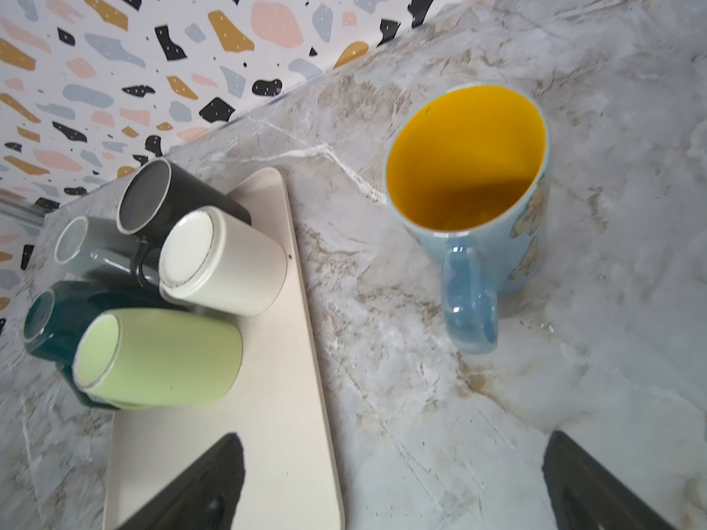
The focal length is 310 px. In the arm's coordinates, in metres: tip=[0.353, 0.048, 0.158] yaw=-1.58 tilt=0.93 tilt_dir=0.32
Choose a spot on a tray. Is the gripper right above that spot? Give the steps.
Tray: pixel (289, 510)
Going straight down, the gripper lands at: (476, 431)
Error right in the picture ≈ -0.154 m
Error up in the picture ≈ -0.059 m
Picture right, in the arm's axes = (cos(yaw), sin(yaw)) = (cos(-1.58), sin(-1.58)) = (-0.009, -1.000)
Picture up, in the arm's axes = (-sin(yaw), cos(yaw)) = (1.000, -0.009)
Move = error right · picture right + error up · picture up = -0.154 · (-0.009, -1.000) + (-0.059) · (1.000, -0.009) = (-0.058, 0.155) m
Target = tip + move = (0.353, 0.048) + (-0.058, 0.155) = (0.295, 0.203) m
Length of the move = √((-0.058)² + 0.155²) = 0.165 m
Lined up (within 0.02 m)? 0.165 ≥ 0.02, so no
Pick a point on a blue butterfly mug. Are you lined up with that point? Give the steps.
Blue butterfly mug: pixel (467, 159)
Going straight down, the gripper lands at: (476, 431)
Error right in the picture ≈ 0.020 m (measured parallel to the ground, though from here the point appears left of the landing spot)
Error up in the picture ≈ 0.159 m
Picture right, in the arm's axes = (cos(yaw), sin(yaw)) = (cos(-1.58), sin(-1.58)) = (-0.009, -1.000)
Picture up, in the arm's axes = (-sin(yaw), cos(yaw)) = (1.000, -0.009)
Move = error right · picture right + error up · picture up = 0.020 · (-0.009, -1.000) + 0.159 · (1.000, -0.009) = (0.159, -0.021) m
Target = tip + move = (0.353, 0.048) + (0.159, -0.021) = (0.512, 0.027) m
Length of the move = √(0.159² + (-0.021)²) = 0.160 m
Lined up (within 0.02 m)? 0.160 ≥ 0.02, so no
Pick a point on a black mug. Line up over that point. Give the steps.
Black mug: pixel (164, 193)
Going straight down, the gripper lands at: (476, 431)
Error right in the picture ≈ -0.251 m
Error up in the picture ≈ 0.182 m
Picture right, in the arm's axes = (cos(yaw), sin(yaw)) = (cos(-1.58), sin(-1.58)) = (-0.009, -1.000)
Picture up, in the arm's axes = (-sin(yaw), cos(yaw)) = (1.000, -0.009)
Move = error right · picture right + error up · picture up = -0.251 · (-0.009, -1.000) + 0.182 · (1.000, -0.009) = (0.184, 0.249) m
Target = tip + move = (0.353, 0.048) + (0.184, 0.249) = (0.537, 0.297) m
Length of the move = √(0.184² + 0.249²) = 0.310 m
Already lined up (within 0.02 m)? 0.310 ≥ 0.02, so no
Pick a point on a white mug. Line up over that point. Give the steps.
White mug: pixel (222, 262)
Going straight down, the gripper lands at: (476, 431)
Error right in the picture ≈ -0.188 m
Error up in the picture ≈ 0.118 m
Picture right, in the arm's axes = (cos(yaw), sin(yaw)) = (cos(-1.58), sin(-1.58)) = (-0.009, -1.000)
Picture up, in the arm's axes = (-sin(yaw), cos(yaw)) = (1.000, -0.009)
Move = error right · picture right + error up · picture up = -0.188 · (-0.009, -1.000) + 0.118 · (1.000, -0.009) = (0.120, 0.187) m
Target = tip + move = (0.353, 0.048) + (0.120, 0.187) = (0.473, 0.235) m
Length of the move = √(0.120² + 0.187²) = 0.222 m
Already lined up (within 0.02 m)? 0.222 ≥ 0.02, so no
